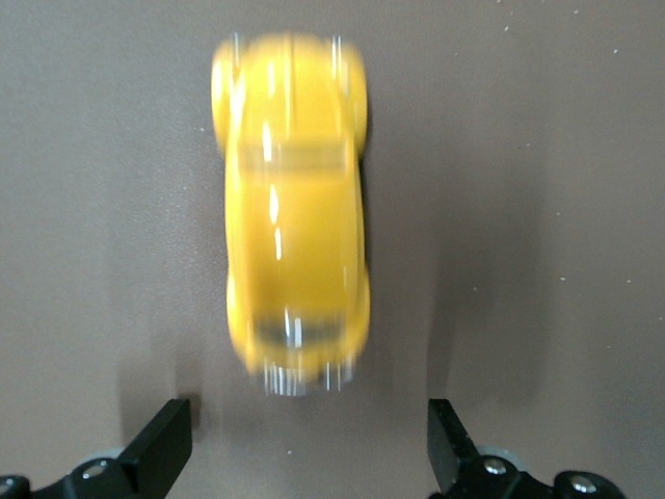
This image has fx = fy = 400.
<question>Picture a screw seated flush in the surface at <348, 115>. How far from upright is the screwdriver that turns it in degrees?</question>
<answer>57 deg</answer>
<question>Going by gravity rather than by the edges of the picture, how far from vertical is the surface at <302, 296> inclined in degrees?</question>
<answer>84 deg</answer>
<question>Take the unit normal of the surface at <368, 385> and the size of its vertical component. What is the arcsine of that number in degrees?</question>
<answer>90 deg</answer>
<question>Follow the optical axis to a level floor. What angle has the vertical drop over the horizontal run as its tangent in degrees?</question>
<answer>83 deg</answer>
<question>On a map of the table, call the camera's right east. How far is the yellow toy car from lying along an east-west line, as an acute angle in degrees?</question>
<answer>89 deg</answer>
